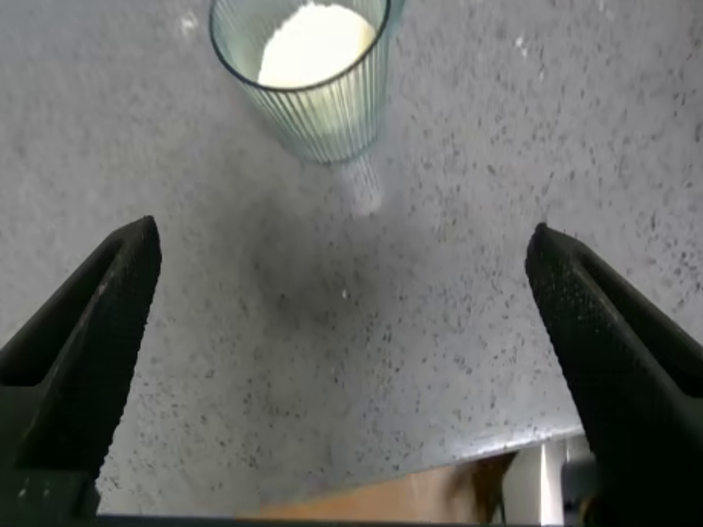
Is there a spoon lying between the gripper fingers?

No, there isn't.

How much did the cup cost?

I can't tell the cup's price from a photo.

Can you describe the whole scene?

A ribbed, see-through cup with a pale blue-green tint stands on a speckled grey surface, with something whitish showing inside it. Two black gripper fingers reach in from the left and right. Past the surface's edge at the bottom there is a tan area and a pale, shiny object.

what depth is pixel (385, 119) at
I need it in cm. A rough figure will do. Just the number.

32

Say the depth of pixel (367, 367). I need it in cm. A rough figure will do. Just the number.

29

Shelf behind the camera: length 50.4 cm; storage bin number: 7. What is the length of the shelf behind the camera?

50.4 cm

